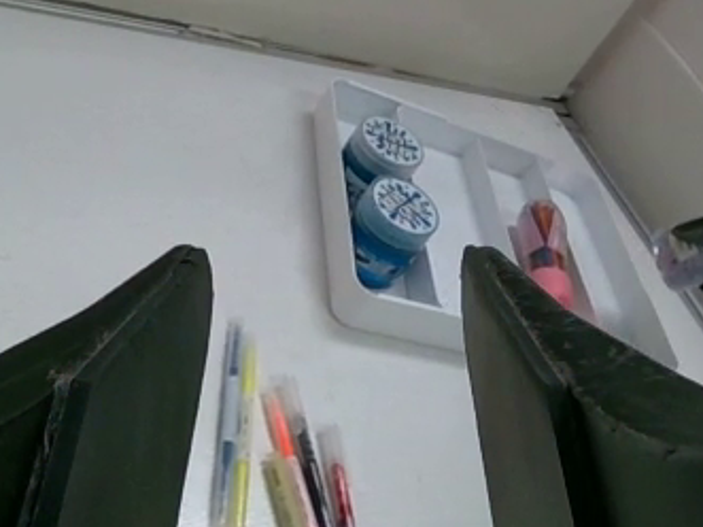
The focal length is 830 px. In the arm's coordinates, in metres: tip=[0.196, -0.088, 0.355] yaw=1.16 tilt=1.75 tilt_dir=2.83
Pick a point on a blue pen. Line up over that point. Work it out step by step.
Blue pen: pixel (226, 443)
Where the gripper would land: below the picture
Offset right in the picture ≈ 0.086 m
Offset up in the picture ≈ 0.184 m
Picture right, in the arm's axes = (cos(yaw), sin(yaw)) = (cos(1.16), sin(1.16)) = (0.399, 0.917)
Picture up, in the arm's axes = (-sin(yaw), cos(yaw)) = (-0.917, 0.399)
Move = offset right × picture right + offset up × picture up = 0.086 × (0.399, 0.917) + 0.184 × (-0.917, 0.399) = (-0.134, 0.152) m
Goal = tip + move = (0.196, -0.088) + (-0.134, 0.152) = (0.062, 0.064) m
Distance to move = √((-0.134)² + 0.152²) = 0.203 m
Lined up before the move (within 0.02 m)? 0.203 ≥ 0.02, so no
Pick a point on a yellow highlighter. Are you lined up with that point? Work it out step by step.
Yellow highlighter: pixel (279, 477)
Where the gripper would land: below the picture
Offset right in the picture ≈ 0.123 m
Offset up in the picture ≈ 0.171 m
Picture right, in the arm's axes = (cos(yaw), sin(yaw)) = (cos(1.16), sin(1.16)) = (0.399, 0.917)
Picture up, in the arm's axes = (-sin(yaw), cos(yaw)) = (-0.917, 0.399)
Move = offset right × picture right + offset up × picture up = 0.123 × (0.399, 0.917) + 0.171 × (-0.917, 0.399) = (-0.108, 0.181) m
Goal = tip + move = (0.196, -0.088) + (-0.108, 0.181) = (0.088, 0.093) m
Distance to move = √((-0.108)² + 0.181²) = 0.211 m
Lined up (within 0.02 m)? 0.211 ≥ 0.02, so no
